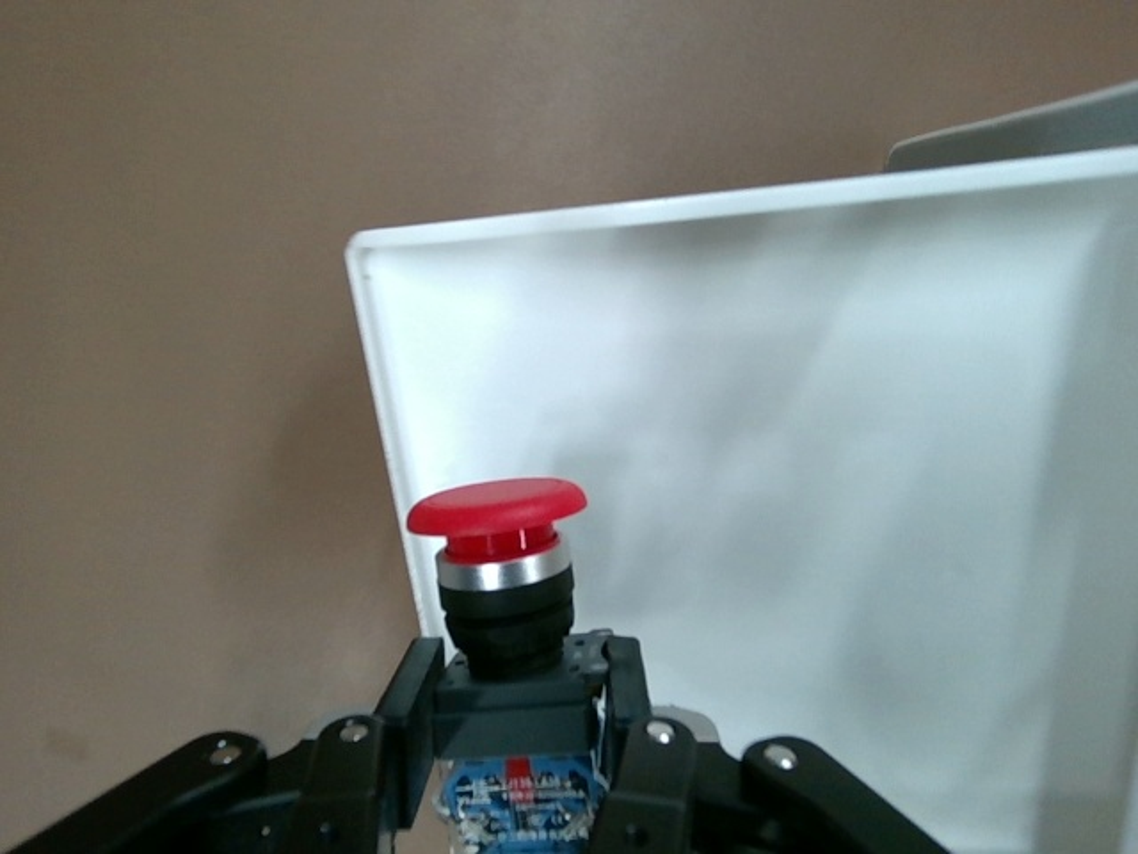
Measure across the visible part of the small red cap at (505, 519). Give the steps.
True size: about 3.6 cm
Edges: (410, 529), (574, 513)
Apparent size = sqrt((574 - 410)^2 + (529 - 513)^2) = 165 px
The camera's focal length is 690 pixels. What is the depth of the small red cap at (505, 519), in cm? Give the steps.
Distance = focal length * true size / apparent size = 690 * 3.6 / 165 = 15.1 cm
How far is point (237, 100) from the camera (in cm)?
33.6
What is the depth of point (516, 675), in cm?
14.4
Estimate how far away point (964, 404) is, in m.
0.22
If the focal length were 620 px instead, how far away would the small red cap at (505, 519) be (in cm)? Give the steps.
Distance = focal length * true size / apparent size = 620 * 3.6 / 165 = 13.5 cm
